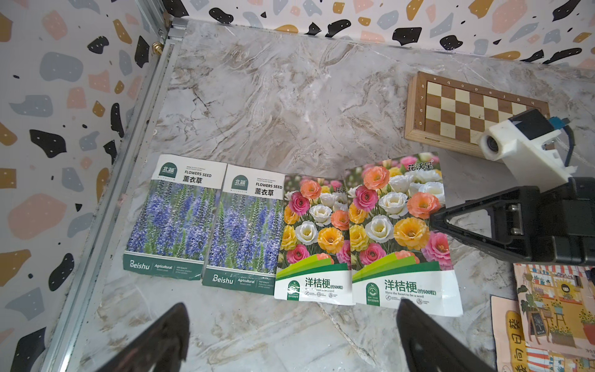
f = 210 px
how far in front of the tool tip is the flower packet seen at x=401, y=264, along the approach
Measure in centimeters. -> About 11.7 centimeters.
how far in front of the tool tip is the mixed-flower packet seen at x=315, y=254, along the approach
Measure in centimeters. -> About 17.3 centimeters.
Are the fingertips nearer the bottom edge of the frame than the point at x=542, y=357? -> No.
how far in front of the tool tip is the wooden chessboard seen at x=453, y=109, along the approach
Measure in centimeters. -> About 32.5 centimeters.
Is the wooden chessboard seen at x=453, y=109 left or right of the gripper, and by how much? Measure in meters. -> Right: 0.279 meters.
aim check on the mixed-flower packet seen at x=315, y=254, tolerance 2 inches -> No.
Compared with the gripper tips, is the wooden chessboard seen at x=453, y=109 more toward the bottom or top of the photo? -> Top.
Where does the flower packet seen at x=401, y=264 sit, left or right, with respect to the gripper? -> Right.
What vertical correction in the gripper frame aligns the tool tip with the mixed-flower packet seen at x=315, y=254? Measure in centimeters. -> Down: 12.6 centimeters.
